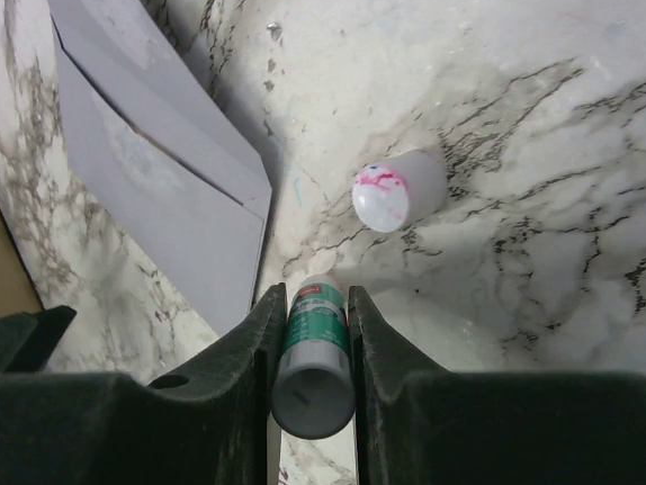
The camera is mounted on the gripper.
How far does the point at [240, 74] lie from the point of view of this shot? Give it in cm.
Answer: Approximately 17.8 cm.
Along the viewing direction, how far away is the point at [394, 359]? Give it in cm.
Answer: Approximately 8.5 cm.
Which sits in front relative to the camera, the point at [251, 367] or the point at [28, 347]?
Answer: The point at [251, 367].
